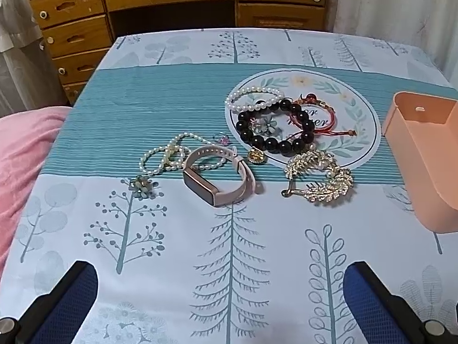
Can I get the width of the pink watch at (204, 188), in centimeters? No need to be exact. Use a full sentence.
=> The width across the pink watch at (204, 188) works out to 6 centimeters.
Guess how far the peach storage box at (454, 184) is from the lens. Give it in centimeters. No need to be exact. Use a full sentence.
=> From where the picture was taken, the peach storage box at (454, 184) is about 27 centimeters away.
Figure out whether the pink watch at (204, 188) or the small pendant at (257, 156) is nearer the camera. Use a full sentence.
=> Comparing how far the small pendant at (257, 156) and the pink watch at (204, 188) are from the camera, the nearer is the pink watch.
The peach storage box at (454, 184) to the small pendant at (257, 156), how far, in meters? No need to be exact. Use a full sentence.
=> From the peach storage box at (454, 184) to the small pendant at (257, 156) it is 0.25 meters.
